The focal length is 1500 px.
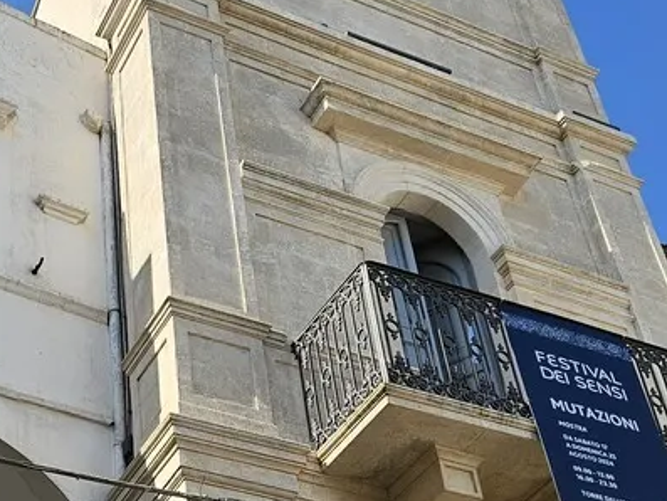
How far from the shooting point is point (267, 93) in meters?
12.8

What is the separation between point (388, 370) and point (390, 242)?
347 centimetres

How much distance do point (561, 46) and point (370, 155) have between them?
158 inches

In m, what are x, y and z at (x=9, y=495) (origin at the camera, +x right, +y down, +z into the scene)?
(-2.24, 1.69, 10.26)

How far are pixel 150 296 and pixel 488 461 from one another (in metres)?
2.64

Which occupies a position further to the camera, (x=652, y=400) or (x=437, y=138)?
(x=437, y=138)

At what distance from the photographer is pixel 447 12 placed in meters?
15.3

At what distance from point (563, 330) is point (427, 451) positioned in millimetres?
1552

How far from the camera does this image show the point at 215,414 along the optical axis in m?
9.90

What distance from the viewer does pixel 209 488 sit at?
30.9ft

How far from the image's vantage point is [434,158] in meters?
13.4

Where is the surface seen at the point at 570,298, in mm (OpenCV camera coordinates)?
(1998, 404, 13055)

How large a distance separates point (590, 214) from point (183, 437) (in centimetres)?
582

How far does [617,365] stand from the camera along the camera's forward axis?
1081cm

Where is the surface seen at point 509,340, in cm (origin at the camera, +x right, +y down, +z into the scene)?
(119, 61, 1046)

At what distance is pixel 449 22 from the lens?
49.5 feet

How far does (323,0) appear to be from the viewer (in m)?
14.3

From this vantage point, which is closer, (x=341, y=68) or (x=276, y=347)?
(x=276, y=347)

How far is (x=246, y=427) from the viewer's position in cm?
996

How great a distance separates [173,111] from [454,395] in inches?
137
